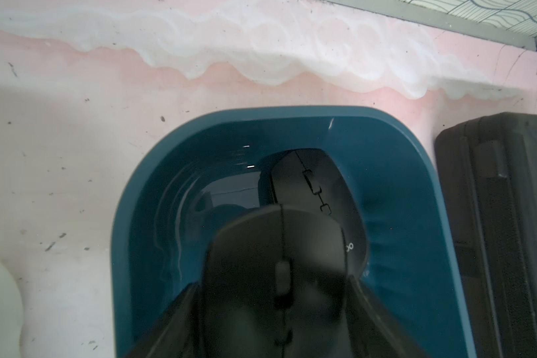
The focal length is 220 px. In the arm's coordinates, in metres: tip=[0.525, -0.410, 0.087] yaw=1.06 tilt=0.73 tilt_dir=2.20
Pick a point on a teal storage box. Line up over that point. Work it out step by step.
Teal storage box: at (126, 216)
Where the gripper would land: (274, 295)
Gap right in the picture ≈ -0.057 m
Gap up in the picture ≈ 0.032 m
Picture right, in the arm's axes = (cos(yaw), sin(yaw)) = (cos(1.06), sin(1.06)) = (0.489, 0.872)
Picture up, in the arm's axes = (-sin(yaw), cos(yaw)) = (-0.872, 0.489)
Move = gap right * picture right + gap up * picture up = -0.057 * (0.489, 0.872) + 0.032 * (-0.872, 0.489) = (-0.056, -0.034) m
Target = tip + move = (0.525, -0.410) + (-0.056, -0.034) = (0.469, -0.444) m
Distance to move = sqrt((-0.056)^2 + (-0.034)^2) = 0.066 m
Lined up before moving (within 0.02 m)? 0.066 >= 0.02, so no
